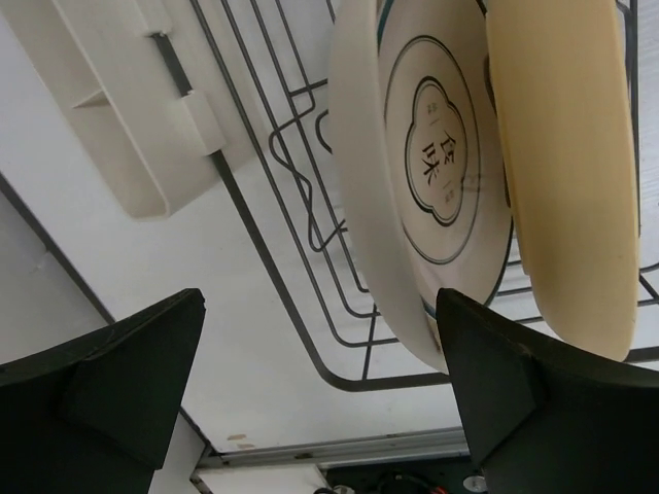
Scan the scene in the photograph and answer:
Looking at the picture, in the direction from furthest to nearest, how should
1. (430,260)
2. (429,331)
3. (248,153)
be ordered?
(248,153), (430,260), (429,331)

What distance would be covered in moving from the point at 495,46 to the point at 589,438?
114 mm

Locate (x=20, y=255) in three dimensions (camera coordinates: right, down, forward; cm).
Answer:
(-37.6, 0.4, 47.9)

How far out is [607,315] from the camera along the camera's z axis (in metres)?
0.126

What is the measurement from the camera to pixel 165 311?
0.389ft

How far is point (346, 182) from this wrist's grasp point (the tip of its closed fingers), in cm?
4.4

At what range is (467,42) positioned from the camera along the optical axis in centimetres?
23.0

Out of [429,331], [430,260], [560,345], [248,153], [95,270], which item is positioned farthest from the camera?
[95,270]

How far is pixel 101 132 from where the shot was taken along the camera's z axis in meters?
0.207

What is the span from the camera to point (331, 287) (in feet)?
1.248

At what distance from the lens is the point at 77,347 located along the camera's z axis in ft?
0.294

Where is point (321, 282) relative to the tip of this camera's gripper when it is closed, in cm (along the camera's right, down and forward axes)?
(-0.4, 1.2, 23.0)

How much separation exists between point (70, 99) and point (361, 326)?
29.6cm

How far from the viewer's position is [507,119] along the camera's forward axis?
5.06 inches

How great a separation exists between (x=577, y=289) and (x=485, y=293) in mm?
114

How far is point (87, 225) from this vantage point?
40.3cm

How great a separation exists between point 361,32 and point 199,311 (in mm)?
110

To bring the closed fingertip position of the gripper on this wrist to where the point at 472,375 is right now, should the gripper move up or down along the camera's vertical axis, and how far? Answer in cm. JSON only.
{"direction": "down", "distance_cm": 1.9}

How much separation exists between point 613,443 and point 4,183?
1.767 feet

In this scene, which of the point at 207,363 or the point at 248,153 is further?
the point at 207,363

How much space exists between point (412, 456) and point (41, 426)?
480 mm

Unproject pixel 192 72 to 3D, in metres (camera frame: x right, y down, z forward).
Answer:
(-0.075, -0.096, 0.213)

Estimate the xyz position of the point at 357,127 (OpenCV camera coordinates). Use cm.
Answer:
(0.8, -3.8, 12.2)

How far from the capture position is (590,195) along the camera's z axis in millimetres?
113

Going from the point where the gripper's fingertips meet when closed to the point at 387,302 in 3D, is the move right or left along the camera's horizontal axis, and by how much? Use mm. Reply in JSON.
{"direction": "right", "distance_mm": 26}

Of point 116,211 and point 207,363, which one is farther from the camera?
point 207,363
